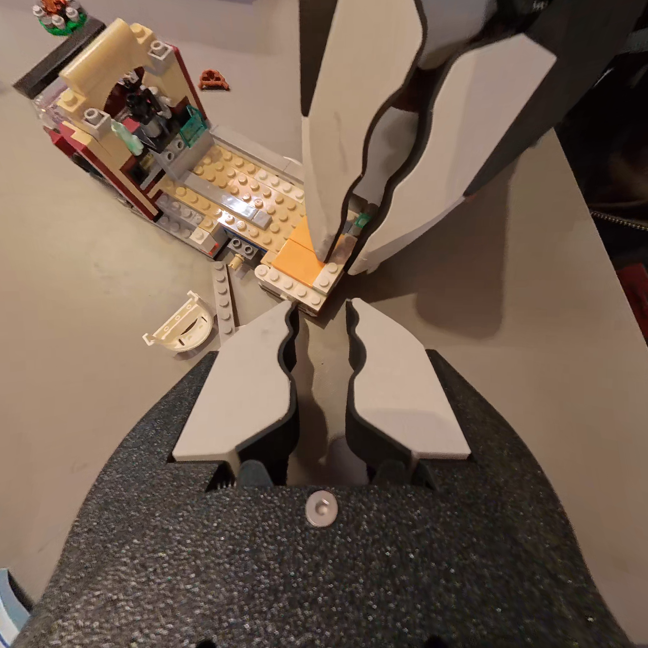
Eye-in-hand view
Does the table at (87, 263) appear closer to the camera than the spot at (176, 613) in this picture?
Nope.
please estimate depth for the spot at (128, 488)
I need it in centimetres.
Estimated at 5.6 cm.
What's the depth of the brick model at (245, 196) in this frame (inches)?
It's 5.8 in away.
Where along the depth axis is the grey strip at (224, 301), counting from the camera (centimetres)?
I'd say 14.7 cm.
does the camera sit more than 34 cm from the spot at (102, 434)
Nope.
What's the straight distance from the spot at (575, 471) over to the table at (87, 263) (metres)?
It comes to 0.290 m.
